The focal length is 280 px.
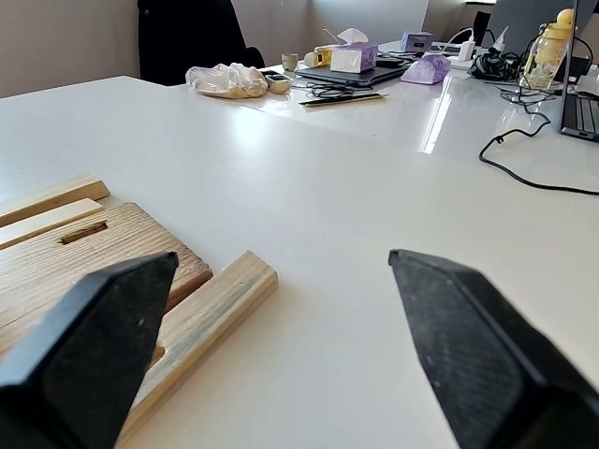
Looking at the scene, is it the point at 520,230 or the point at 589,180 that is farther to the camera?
the point at 589,180

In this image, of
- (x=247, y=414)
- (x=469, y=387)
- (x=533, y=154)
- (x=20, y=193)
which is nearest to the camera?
(x=469, y=387)

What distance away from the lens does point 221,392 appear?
16.6 centimetres

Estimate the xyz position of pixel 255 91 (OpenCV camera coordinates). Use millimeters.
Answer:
(-81, -344, 653)

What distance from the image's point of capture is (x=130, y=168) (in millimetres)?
380

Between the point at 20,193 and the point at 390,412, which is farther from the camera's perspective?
the point at 20,193

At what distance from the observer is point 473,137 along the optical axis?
1.597 ft

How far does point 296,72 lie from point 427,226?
0.736 m

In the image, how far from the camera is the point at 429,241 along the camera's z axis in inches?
10.76

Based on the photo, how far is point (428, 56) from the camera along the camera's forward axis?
0.786 m

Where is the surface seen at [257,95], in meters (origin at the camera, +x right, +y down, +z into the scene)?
(-0.076, -0.337, 0.661)

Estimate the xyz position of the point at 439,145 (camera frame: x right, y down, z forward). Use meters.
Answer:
(0.240, -0.154, 0.459)

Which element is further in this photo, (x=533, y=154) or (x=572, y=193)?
(x=533, y=154)

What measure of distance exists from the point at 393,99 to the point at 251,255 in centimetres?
63.0

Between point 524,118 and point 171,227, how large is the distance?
70.6cm

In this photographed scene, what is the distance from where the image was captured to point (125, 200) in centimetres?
31.9

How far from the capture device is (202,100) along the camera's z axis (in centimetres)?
63.4

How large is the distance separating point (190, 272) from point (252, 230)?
9.1cm

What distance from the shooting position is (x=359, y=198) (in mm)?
331

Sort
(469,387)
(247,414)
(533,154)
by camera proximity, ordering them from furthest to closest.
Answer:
(533,154), (247,414), (469,387)

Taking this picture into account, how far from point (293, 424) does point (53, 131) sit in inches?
23.20

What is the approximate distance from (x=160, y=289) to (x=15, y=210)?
28.3cm

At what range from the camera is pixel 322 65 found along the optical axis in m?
0.907
